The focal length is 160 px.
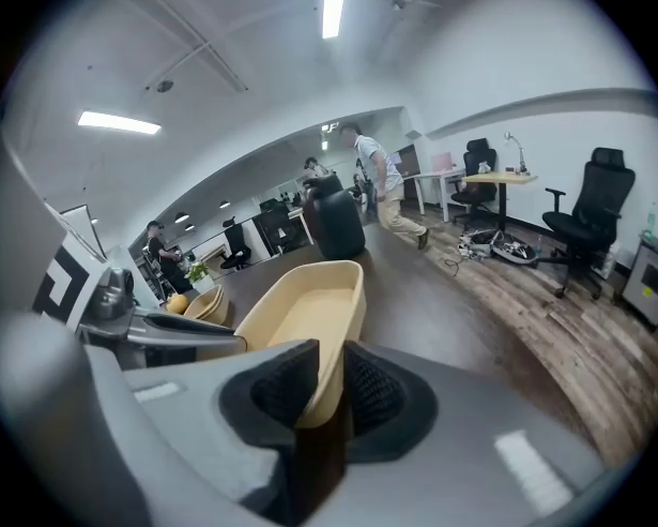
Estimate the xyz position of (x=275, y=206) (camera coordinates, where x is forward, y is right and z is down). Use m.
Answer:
(2.467, -0.867, -0.924)

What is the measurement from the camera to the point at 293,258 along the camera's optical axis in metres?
0.589

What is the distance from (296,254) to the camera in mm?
617

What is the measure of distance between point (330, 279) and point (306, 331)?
0.205 ft

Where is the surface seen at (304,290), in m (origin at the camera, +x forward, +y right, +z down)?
(0.195, -0.030, 0.033)

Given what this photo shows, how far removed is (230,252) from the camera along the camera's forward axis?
3.035 metres

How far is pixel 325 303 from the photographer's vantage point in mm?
173

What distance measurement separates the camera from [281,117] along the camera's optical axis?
2159mm

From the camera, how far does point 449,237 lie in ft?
5.612

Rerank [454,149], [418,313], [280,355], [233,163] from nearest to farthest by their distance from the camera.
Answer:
[280,355] < [418,313] < [454,149] < [233,163]

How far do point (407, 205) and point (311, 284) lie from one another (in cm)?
408.5

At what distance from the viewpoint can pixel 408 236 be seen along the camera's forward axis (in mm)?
2149

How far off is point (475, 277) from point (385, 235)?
1201mm

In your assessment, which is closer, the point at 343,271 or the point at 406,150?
the point at 343,271

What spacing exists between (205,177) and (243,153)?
0.904 m

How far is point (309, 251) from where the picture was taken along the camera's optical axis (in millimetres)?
599

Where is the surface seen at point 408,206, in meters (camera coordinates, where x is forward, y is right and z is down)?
(3.458, 1.864, -1.357)

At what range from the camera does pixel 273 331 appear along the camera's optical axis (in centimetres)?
16.2

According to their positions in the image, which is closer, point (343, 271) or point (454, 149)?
point (343, 271)

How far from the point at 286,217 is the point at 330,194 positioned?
245.4cm

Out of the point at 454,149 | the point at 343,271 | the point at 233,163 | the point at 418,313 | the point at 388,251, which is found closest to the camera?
the point at 343,271

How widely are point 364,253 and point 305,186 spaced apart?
0.224 metres

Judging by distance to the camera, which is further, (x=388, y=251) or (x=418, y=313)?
(x=388, y=251)
